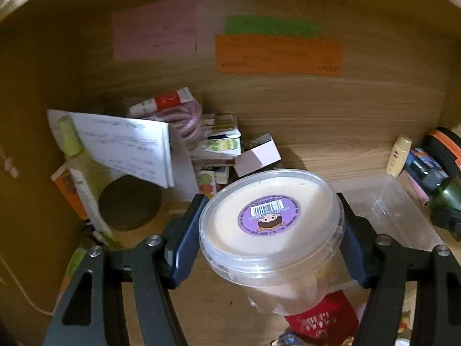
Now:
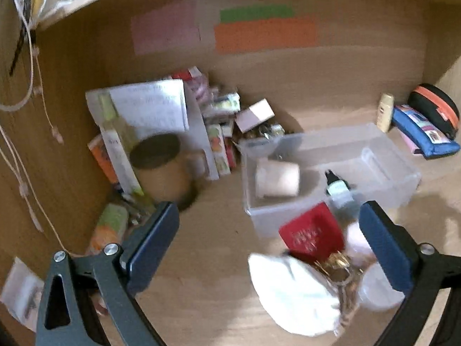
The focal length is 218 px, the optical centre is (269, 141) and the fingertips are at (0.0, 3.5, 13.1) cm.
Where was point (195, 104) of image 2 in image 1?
[182, 147]
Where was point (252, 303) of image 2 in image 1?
out of view
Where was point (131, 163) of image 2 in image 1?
[100, 210]
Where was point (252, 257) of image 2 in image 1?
out of view
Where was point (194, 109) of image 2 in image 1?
[181, 153]
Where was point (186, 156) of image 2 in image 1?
[169, 210]
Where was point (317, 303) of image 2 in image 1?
out of view
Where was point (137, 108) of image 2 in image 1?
[106, 147]
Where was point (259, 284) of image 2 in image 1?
out of view
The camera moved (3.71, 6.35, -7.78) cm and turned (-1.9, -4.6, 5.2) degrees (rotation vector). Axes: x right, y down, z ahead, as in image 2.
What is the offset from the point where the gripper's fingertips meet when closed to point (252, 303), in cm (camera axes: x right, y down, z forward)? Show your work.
In image 1: out of view, so can't triangulate
Depth by eye ≈ 20.7 cm
Right of the camera ≈ -2.1 cm
Down from the camera ≈ 19.4 cm
Offset = (right, down, depth) − fingertips = (-2.1, 19.4, 20.7) − (0.0, 3.5, 13.1) = (-2.1, 15.9, 7.6) cm
Would the fingertips close on that exact spot? no
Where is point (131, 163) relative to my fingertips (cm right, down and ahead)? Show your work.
In image 1: (100, 210)
Lens distortion: too large to triangulate
Depth by eye ≈ 28.0 cm
Right of the camera ≈ -20.9 cm
Down from the camera ≈ 3.3 cm
Offset = (right, down, depth) − fingertips = (-20.9, 3.3, 28.0) − (0.0, 3.5, 13.1) = (-20.9, -0.2, 14.9) cm
Would the fingertips close on that exact spot? no
